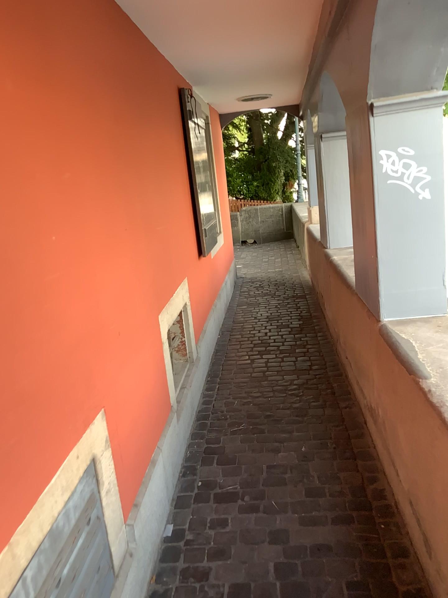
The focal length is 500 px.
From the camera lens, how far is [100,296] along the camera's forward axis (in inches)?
65.9

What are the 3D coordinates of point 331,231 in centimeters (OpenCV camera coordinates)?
(92, -57, 430)

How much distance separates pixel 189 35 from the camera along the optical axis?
2770 mm

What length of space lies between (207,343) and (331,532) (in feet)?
8.09

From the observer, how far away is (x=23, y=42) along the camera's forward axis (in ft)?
4.18

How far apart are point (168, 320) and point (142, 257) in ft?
1.76

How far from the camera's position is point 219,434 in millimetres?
2832

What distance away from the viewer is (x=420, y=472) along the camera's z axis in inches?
65.2

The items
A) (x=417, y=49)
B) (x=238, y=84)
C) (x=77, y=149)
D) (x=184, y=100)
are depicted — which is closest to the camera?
(x=77, y=149)

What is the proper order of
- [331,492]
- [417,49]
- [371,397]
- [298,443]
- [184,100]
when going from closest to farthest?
[417,49] < [331,492] < [371,397] < [298,443] < [184,100]

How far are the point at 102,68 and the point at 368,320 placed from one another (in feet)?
5.25

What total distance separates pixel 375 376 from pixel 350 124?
3.83 ft

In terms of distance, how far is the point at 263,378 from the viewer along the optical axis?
3.52 meters

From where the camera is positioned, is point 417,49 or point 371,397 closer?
point 417,49

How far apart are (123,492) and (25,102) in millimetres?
1272

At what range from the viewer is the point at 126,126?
219cm

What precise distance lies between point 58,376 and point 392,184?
154cm

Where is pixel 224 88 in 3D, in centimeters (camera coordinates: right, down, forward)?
(-1, -191, 456)

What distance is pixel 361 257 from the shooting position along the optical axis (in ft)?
7.69

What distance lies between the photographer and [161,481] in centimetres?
217

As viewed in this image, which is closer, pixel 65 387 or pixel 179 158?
pixel 65 387

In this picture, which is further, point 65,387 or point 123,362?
point 123,362

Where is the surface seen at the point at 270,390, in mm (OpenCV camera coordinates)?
(306, 620, 3326)
